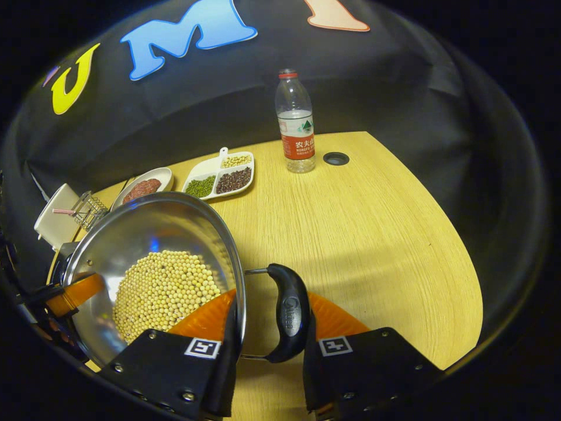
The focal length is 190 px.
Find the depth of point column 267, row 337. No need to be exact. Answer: Approximately 15 centimeters
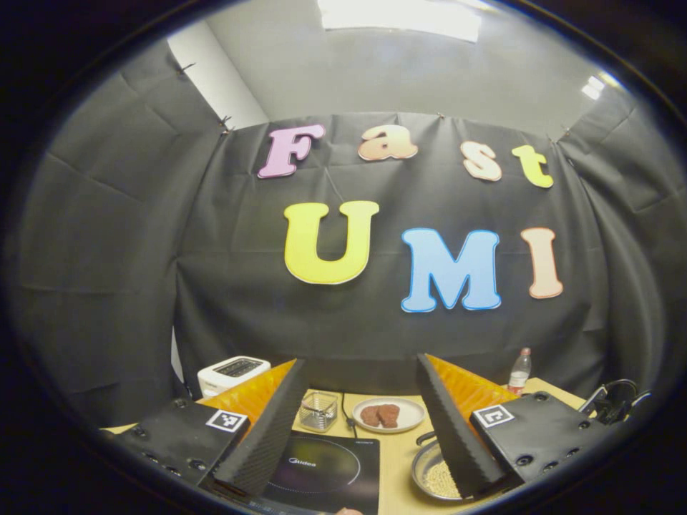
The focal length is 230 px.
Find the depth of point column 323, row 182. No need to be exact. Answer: Approximately 92 centimeters
